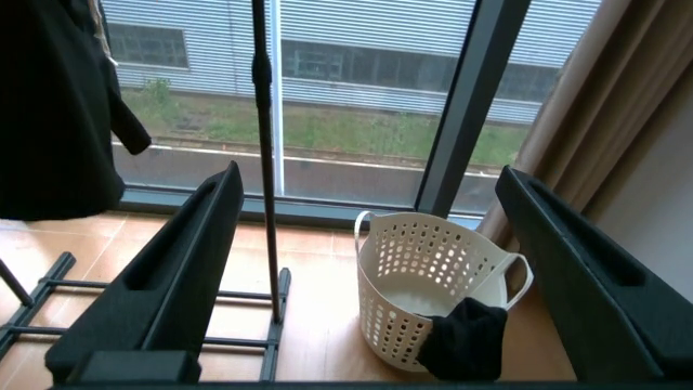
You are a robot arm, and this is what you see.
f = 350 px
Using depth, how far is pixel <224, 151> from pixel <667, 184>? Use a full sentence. The distance of pixel <224, 151> from pixel <667, 184> is about 1.427 metres.
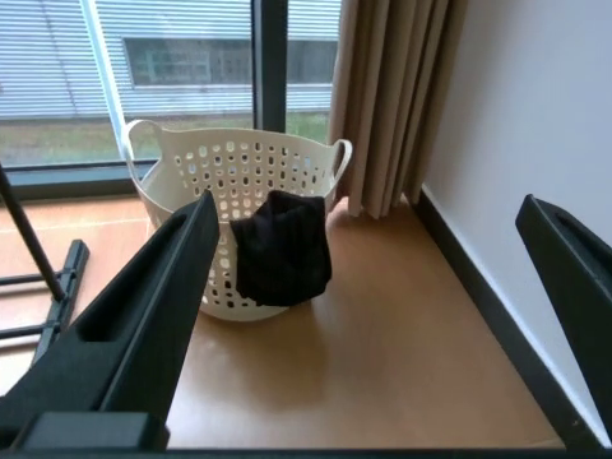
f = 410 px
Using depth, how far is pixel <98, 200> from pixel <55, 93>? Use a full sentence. The distance of pixel <98, 200> from pixel <55, 93> is about 0.330 metres.
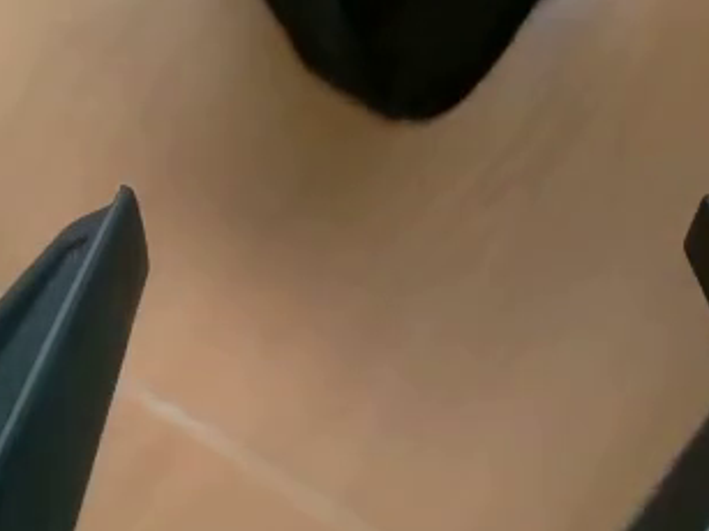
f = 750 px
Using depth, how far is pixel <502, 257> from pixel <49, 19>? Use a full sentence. The distance of pixel <502, 257> from pixel <49, 19> is about 0.435 metres.
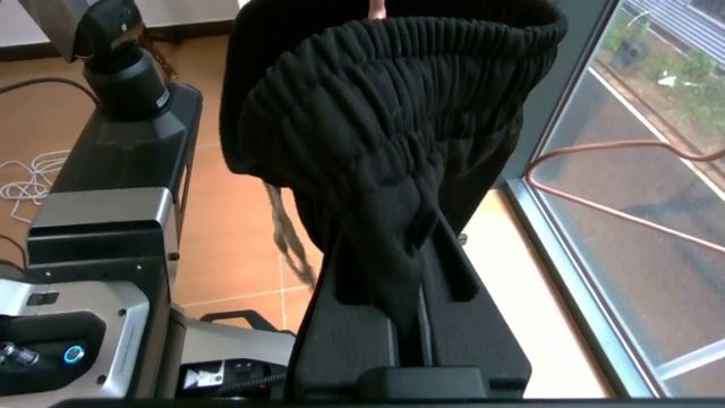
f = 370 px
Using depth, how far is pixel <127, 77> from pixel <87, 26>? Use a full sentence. The distance of pixel <127, 77> from pixel <87, 26> is about 0.066 metres.
